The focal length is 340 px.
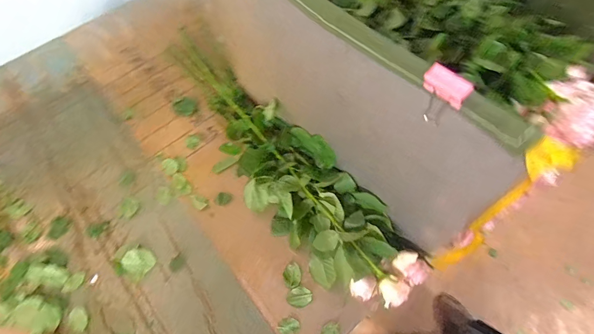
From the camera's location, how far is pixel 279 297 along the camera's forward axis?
22.28 inches

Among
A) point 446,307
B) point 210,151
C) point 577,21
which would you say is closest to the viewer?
point 577,21

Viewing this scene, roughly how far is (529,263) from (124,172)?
1.436 metres

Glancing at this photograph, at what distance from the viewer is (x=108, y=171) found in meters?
0.681

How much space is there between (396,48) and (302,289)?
0.427 metres

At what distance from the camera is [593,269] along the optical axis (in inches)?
49.47

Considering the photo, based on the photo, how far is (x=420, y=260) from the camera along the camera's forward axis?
51.1 centimetres

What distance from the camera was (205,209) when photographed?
2.090ft

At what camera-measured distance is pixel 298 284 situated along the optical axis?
0.571 meters

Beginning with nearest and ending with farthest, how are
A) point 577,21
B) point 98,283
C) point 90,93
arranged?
1. point 577,21
2. point 98,283
3. point 90,93

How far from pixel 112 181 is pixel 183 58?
0.317 m

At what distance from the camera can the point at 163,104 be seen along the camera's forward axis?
73.9 centimetres

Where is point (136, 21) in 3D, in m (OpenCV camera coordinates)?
(-0.406, -0.366, 0.851)

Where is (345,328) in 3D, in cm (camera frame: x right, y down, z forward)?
(7.7, 25.5, 53.4)

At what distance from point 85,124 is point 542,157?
807 mm

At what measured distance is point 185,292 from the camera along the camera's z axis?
57.5 centimetres

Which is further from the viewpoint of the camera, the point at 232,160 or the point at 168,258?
the point at 232,160

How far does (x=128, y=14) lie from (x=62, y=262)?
617 mm

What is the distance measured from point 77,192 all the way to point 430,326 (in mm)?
1156

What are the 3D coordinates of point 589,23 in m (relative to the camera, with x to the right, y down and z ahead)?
(0.435, -0.213, 0.502)

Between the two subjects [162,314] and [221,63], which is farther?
[221,63]

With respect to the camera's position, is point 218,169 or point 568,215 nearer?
point 218,169

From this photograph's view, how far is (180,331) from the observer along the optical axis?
549 millimetres
